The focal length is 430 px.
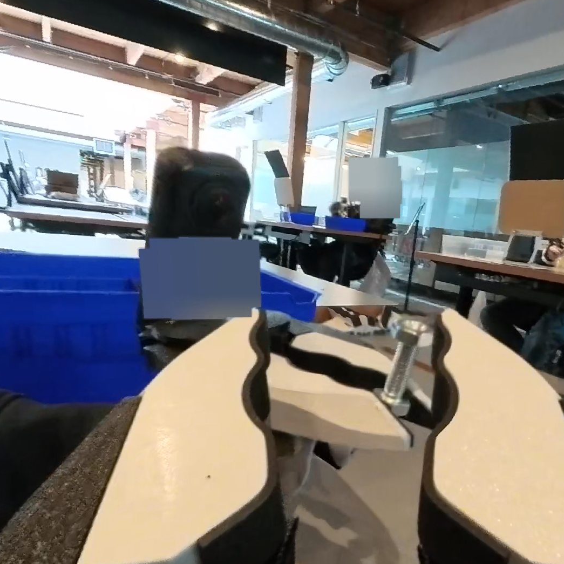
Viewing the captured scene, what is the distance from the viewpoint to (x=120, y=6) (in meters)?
4.963

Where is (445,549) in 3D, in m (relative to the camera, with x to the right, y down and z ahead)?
(0.027, 0.044, 0.062)

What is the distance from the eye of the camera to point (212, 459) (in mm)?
75

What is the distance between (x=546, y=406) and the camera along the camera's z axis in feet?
0.254

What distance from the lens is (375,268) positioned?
3626mm

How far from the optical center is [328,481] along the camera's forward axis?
0.903 ft

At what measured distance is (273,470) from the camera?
71 mm

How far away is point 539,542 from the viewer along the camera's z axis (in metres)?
0.053

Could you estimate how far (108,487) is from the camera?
0.072 m

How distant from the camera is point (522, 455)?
0.219 feet

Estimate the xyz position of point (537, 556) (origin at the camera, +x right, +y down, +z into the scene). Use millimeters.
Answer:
(36, 38, 51)
